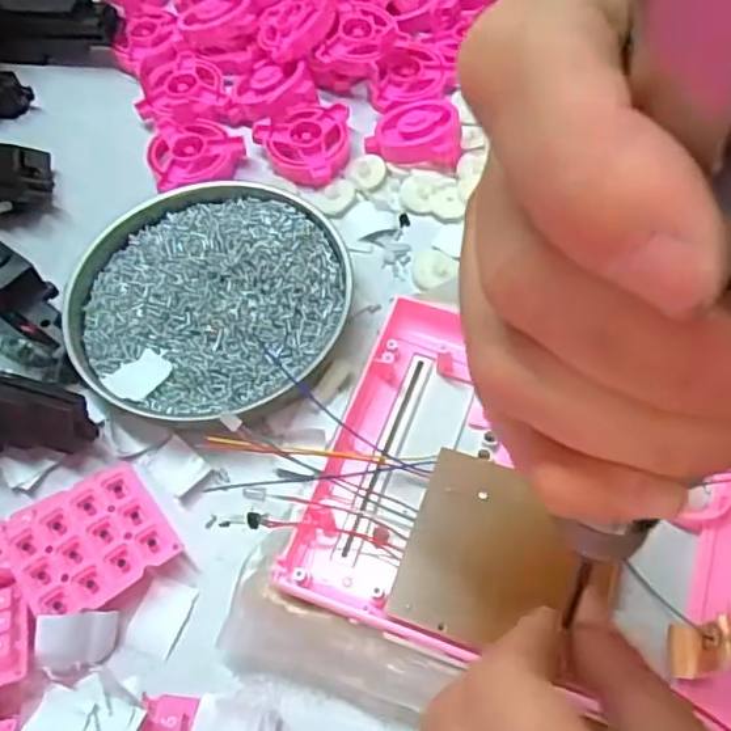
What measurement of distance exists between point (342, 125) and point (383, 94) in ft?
0.103

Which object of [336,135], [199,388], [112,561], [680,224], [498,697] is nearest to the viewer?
[680,224]

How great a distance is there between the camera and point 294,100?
1.384 ft

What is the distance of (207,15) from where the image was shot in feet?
1.495

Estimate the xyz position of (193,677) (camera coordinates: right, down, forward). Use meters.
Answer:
(-0.067, 0.122, 0.287)

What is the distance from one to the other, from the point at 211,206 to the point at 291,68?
0.106 meters

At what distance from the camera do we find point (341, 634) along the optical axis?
10.24 inches

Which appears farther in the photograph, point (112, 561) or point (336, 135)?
point (336, 135)

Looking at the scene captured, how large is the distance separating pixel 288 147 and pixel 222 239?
74mm

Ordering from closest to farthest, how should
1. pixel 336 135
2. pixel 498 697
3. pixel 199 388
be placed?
pixel 498 697 < pixel 199 388 < pixel 336 135

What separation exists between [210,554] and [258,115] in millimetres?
253

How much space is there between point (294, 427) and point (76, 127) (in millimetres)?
249

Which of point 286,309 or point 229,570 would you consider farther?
point 286,309

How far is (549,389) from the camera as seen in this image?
117 mm

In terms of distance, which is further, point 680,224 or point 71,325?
point 71,325

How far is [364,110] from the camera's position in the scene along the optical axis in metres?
0.439

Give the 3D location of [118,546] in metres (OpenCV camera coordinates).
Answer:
(-0.101, 0.074, 0.301)

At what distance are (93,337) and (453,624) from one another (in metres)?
0.216

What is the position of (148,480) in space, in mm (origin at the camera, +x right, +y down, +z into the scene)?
(-97, 51, 329)

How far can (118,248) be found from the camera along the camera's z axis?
0.383 m

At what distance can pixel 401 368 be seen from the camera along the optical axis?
0.312 metres

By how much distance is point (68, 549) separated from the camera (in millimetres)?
300

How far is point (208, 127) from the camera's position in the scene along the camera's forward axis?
1.386 feet
